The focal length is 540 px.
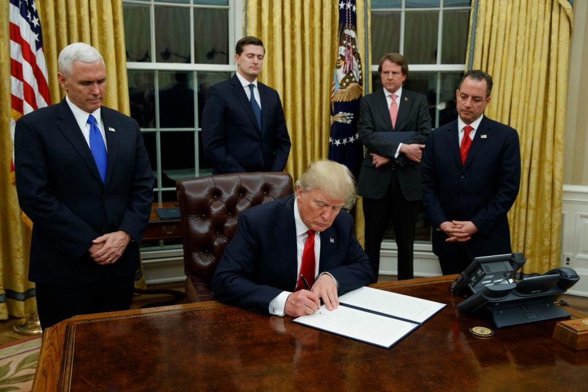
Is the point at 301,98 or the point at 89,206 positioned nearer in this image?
the point at 89,206

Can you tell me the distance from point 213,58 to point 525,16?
95.5 inches

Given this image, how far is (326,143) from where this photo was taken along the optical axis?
14.4ft

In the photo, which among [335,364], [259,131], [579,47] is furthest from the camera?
[579,47]

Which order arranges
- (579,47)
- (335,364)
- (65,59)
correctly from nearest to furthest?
(335,364) → (65,59) → (579,47)

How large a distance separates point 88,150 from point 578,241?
3.72 meters

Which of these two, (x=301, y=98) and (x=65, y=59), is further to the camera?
(x=301, y=98)

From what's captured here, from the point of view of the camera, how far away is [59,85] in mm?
3639

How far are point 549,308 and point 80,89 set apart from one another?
6.06 ft

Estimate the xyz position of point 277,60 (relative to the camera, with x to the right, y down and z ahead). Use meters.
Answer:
(-0.13, -1.03, 4.14)

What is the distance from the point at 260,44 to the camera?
340cm

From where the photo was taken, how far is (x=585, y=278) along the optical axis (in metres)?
4.18

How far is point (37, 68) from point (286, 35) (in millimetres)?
1770

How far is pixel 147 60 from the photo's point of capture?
4.19m

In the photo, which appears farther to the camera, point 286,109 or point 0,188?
point 286,109

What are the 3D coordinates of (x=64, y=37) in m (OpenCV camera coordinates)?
(-1.52, -1.05, 3.58)

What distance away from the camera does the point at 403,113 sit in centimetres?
374

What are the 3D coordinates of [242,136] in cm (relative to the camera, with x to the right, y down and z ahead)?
(-32, -37, 342)

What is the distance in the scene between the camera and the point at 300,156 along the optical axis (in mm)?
4320

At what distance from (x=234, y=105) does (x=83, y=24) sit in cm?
121

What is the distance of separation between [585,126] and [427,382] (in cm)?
360

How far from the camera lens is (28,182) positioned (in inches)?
80.7

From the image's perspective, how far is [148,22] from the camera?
4.17 m
